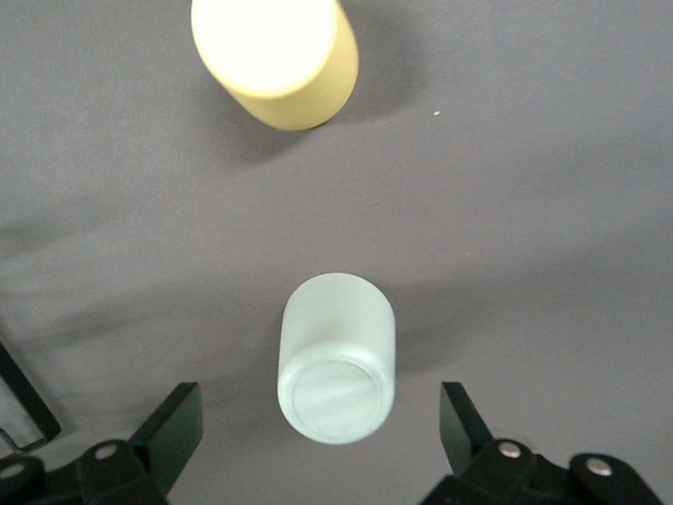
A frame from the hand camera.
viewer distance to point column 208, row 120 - 241 mm
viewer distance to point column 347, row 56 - 182 mm
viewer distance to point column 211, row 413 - 291 mm
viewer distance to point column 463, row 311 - 273 mm
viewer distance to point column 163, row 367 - 281 mm
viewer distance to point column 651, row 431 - 299 mm
